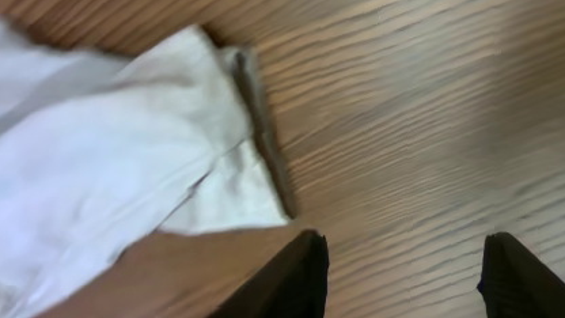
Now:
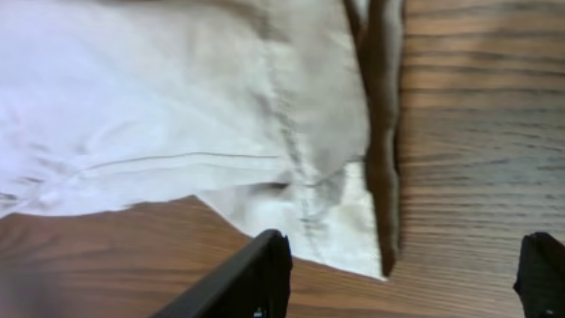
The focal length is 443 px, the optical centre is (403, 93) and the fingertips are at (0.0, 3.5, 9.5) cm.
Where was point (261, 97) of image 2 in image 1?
[189, 115]
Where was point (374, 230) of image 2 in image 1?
[269, 183]
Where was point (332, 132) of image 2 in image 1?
[228, 124]
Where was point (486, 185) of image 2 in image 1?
[325, 144]
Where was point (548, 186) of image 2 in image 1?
[352, 131]
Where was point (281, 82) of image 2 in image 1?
[197, 105]
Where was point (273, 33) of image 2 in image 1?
[192, 88]
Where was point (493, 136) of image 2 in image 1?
[317, 115]
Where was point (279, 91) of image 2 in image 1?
[197, 110]
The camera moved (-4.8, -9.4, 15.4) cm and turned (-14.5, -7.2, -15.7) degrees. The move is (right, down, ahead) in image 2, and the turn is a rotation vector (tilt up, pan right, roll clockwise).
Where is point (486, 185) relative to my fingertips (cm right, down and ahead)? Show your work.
In image 1: (325, 144)
Lens distortion: small
Corrected for the turn = (325, 144) rotated by (14.5, 7.2, 15.7) degrees = (385, 17)
Parallax in y = 17 - 185 = -168 px
Pixels from centre = 17 - 93 = -76 px
Depth = (focal length · move down - pixels from centre · move ahead) / parallax = (443 · (-9.4) - (-76) · 15.4) / (-168) = (-4164.2 - (-1170.4)) / (-168) = -2993.8 / (-168) = 17.8 cm
Right of the camera = (x - centre x) · depth / focal length = (486 - 403) · 17.8 / 443 = 3.3 cm
Down from the camera = (y - centre y) · depth / focal length = (185 - 93) · 17.8 / 443 = 3.7 cm
From the fingertips = (right, down, depth) - fingertips = (3.3, 3.7, 17.8) - (0.0, 3.5, 9.5) = (3.3, 0.2, 8.3) cm
Between the fingers? no
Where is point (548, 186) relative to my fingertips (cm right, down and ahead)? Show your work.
In image 1: (352, 131)
Lens distortion: small
Corrected for the turn = (352, 131) rotated by (14.5, 7.2, 15.7) degrees = (414, 12)
Parallax in y = 12 - 186 = -174 px
Pixels from centre = 12 - 93 = -81 px
Depth = (focal length · move down - pixels from centre · move ahead) / parallax = (443 · (-9.4) - (-81) · 15.4) / (-174) = (-4164.2 - (-1247.4)) / (-174) = -2916.8 / (-174) = 16.8 cm
Right of the camera = (x - centre x) · depth / focal length = (548 - 403) · 16.8 / 443 = 5.5 cm
Down from the camera = (y - centre y) · depth / focal length = (186 - 93) · 16.8 / 443 = 3.5 cm
From the fingertips = (right, down, depth) - fingertips = (5.5, 3.5, 16.8) - (0.0, 3.5, 9.5) = (5.5, 0.0, 7.3) cm
Between the fingers? no
